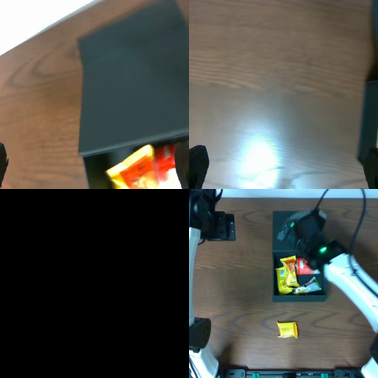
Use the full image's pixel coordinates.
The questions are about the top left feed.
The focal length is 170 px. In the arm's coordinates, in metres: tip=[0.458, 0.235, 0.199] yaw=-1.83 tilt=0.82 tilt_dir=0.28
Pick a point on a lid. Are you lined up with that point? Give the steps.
Lid: pixel (153, 76)
Spot straight below the gripper: (139, 145)
Offset right in the picture ≈ 0.018 m
Offset up in the picture ≈ 0.092 m
Picture right, in the arm's axes = (cos(yaw), sin(yaw)) = (cos(-1.83), sin(-1.83)) = (-0.256, -0.967)
Picture up, in the arm's axes = (-sin(yaw), cos(yaw)) = (0.967, -0.256)
Move = offset right * picture right + offset up * picture up = 0.018 * (-0.256, -0.967) + 0.092 * (0.967, -0.256) = (0.084, -0.041) m
New position = tip + move = (0.458, 0.235) + (0.084, -0.041) = (0.542, 0.194) m
Distance to move = sqrt(0.084^2 + (-0.041)^2) = 0.093 m
Lined up (within 0.02 m)? 0.093 >= 0.02, so no
